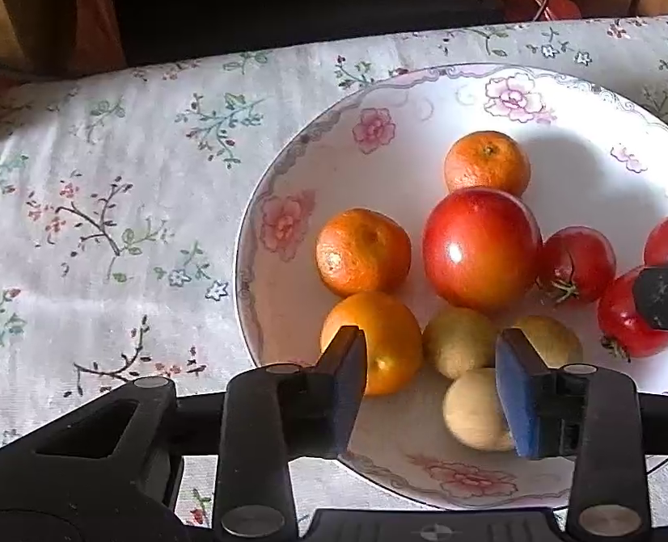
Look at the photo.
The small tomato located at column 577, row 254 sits 19.4 centimetres from the camera.
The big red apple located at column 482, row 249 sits 18.8 centimetres from the camera.
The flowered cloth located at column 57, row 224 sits 26.8 centimetres from the camera.
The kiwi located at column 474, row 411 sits 17.1 centimetres from the camera.
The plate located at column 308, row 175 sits 23.3 centimetres from the camera.
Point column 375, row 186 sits 24.4 centimetres from the camera.
